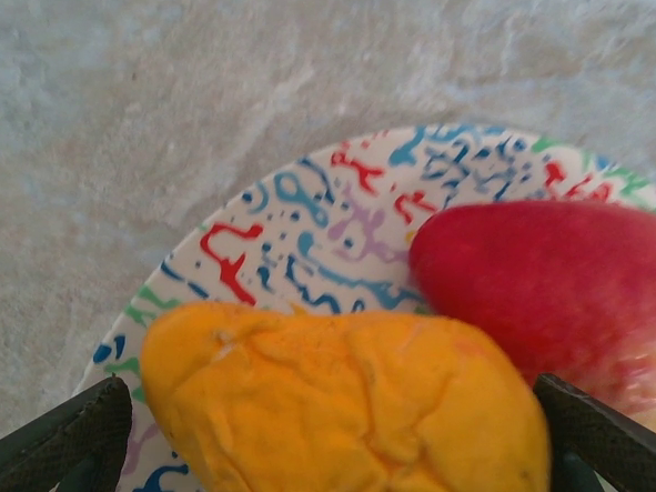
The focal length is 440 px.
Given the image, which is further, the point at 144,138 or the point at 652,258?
the point at 144,138

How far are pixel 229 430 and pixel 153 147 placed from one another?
0.101 meters

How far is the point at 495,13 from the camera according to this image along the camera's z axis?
19.1 cm

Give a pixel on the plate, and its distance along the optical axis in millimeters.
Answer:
(302,220), 132 millimeters

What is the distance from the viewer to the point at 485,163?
5.95 inches

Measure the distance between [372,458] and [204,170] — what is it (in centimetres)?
10.6

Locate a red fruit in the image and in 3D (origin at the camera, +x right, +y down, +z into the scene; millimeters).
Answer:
(546, 287), at (50, 9, 99)

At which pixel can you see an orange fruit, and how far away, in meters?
(346, 425), 0.064 meters

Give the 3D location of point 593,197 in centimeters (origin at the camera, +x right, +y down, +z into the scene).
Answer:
(9.5, -1.8, 15.6)

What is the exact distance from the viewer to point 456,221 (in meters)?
0.121

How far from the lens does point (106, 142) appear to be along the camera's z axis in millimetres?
136

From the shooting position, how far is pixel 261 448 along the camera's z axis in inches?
2.57

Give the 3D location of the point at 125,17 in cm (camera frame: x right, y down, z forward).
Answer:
(-7.1, -8.1, 15.2)

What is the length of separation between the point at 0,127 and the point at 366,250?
0.388 feet

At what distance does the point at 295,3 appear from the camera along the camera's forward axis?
0.170 meters

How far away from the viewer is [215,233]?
0.398 ft

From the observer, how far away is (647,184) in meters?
0.159

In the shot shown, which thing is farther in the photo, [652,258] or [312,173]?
[312,173]

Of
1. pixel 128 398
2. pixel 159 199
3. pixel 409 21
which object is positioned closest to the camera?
pixel 128 398

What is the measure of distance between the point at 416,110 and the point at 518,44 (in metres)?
0.065
